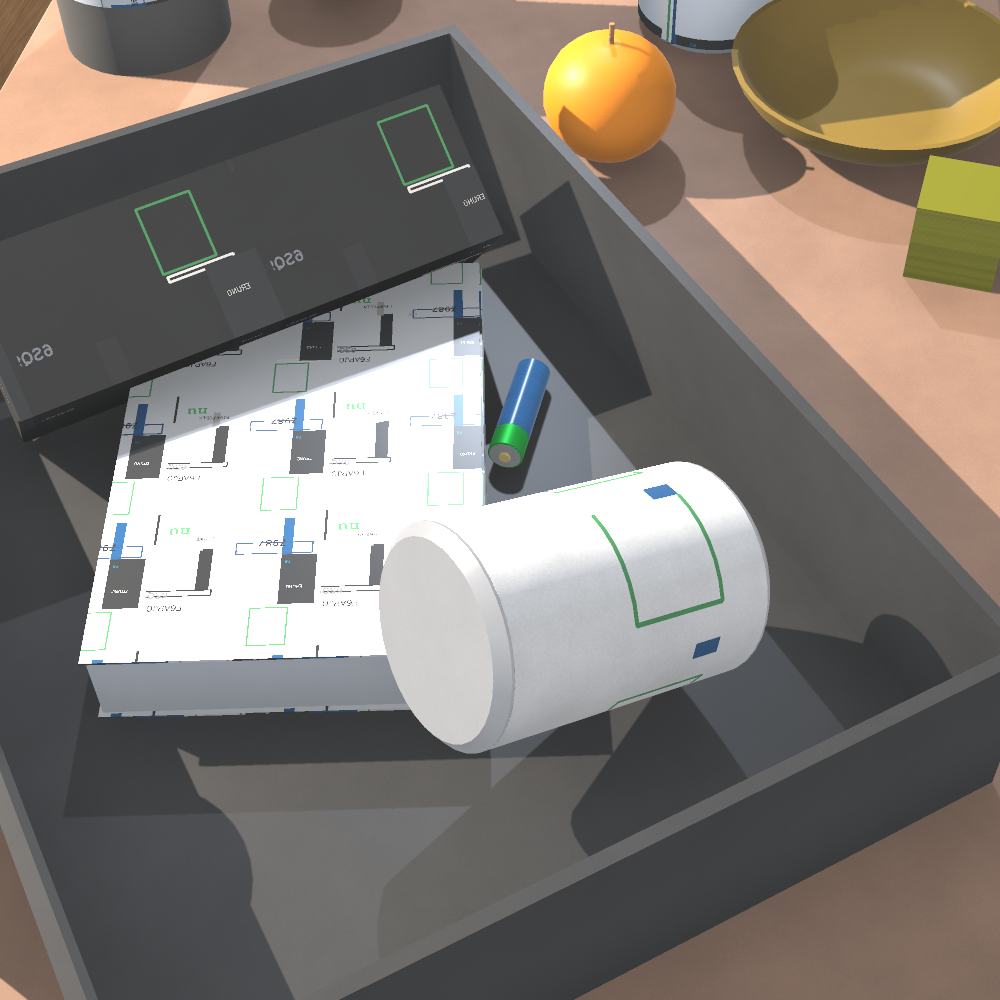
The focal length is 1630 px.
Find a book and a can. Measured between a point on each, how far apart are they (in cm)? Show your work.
Book: pixel (285, 507), depth: about 60.0 cm
Can: pixel (571, 602), depth: about 48.8 cm
Difference across the image: about 10.4 cm
Depth difference = 60.0 - 48.8 = 11.2 cm
Total distance = sqrt(difference across the image^2 + depth difference^2) = sqrt(10.4^2 + 11.2^2) = 15.3 cm
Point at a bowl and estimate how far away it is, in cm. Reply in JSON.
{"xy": [873, 76], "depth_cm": 82.6}
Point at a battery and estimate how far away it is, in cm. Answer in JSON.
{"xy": [519, 413], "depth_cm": 65.6}
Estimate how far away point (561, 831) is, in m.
0.545
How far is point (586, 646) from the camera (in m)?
0.491
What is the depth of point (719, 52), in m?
0.848
